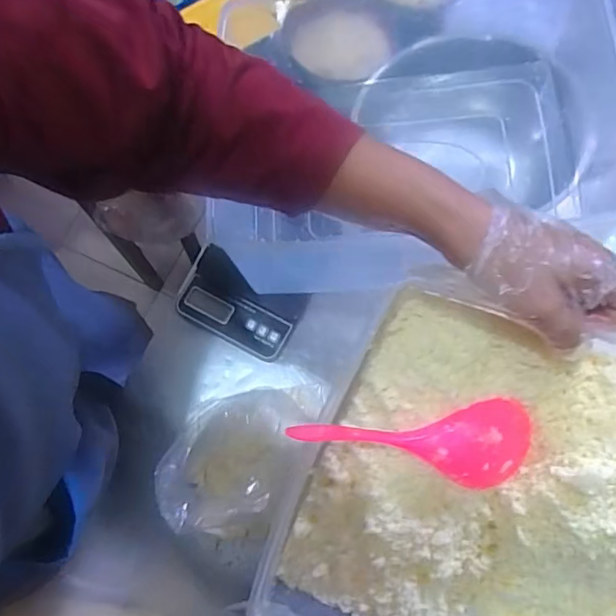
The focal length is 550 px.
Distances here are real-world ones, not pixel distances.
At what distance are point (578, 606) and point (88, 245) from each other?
1.26 metres

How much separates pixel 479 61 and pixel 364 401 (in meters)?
0.46

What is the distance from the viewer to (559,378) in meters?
0.40

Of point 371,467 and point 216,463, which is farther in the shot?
point 216,463

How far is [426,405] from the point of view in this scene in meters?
0.38

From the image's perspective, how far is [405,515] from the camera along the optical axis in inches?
15.24

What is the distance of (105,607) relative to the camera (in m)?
0.50

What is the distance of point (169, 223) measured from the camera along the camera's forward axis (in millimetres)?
968

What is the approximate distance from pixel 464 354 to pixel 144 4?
0.947 ft

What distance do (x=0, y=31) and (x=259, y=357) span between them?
41.9cm

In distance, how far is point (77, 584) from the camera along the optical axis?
0.51 meters

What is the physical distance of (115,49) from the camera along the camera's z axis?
0.965 ft

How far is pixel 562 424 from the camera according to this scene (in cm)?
39.6

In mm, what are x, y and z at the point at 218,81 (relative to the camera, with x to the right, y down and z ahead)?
(-54, -134, 338)

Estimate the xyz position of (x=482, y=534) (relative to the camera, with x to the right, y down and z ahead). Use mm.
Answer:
(138, 178, 418)

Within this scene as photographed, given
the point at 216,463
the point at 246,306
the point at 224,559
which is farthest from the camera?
the point at 246,306

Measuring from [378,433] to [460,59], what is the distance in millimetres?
491

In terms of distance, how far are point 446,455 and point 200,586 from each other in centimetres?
32.3

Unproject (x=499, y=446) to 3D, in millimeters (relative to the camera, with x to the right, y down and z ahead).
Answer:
(133, 96, 373)

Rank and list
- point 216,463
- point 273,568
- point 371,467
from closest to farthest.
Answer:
point 371,467
point 273,568
point 216,463

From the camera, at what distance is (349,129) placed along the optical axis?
0.35 meters

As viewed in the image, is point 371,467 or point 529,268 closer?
point 529,268
